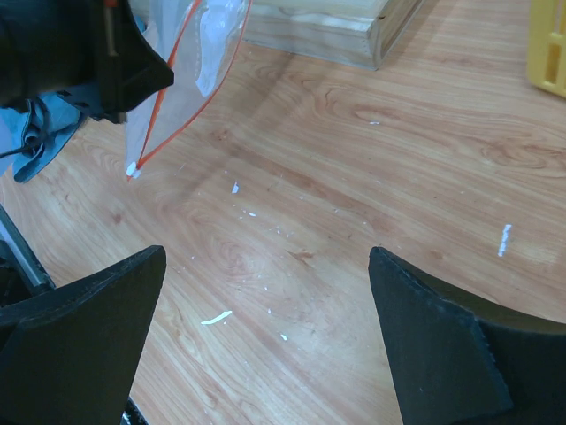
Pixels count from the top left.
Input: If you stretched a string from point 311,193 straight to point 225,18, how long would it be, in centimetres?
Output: I get 18.9 centimetres.
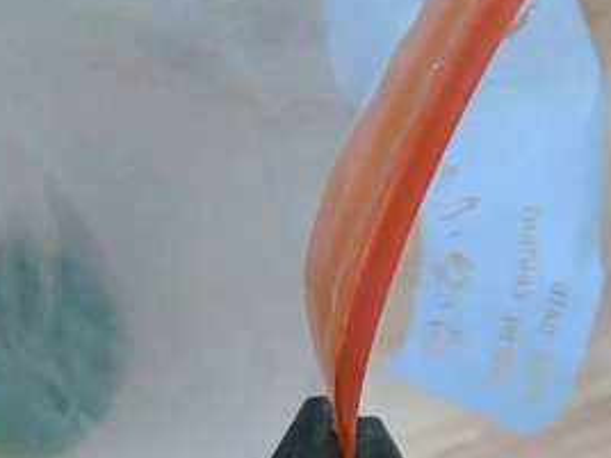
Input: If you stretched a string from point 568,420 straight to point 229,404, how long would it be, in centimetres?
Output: I get 17.5 centimetres.
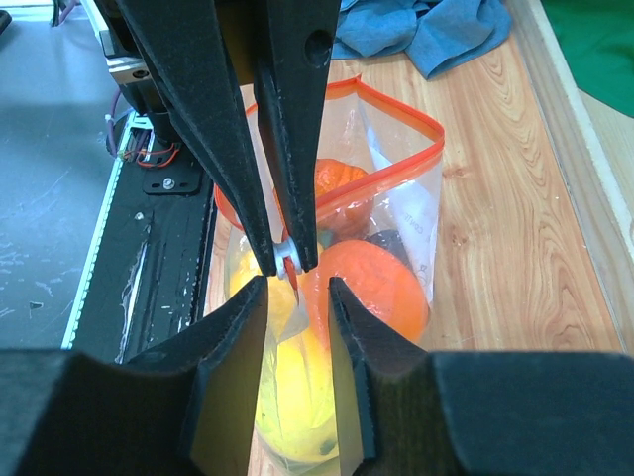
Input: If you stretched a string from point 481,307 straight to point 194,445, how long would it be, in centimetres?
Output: I get 37.9 centimetres.
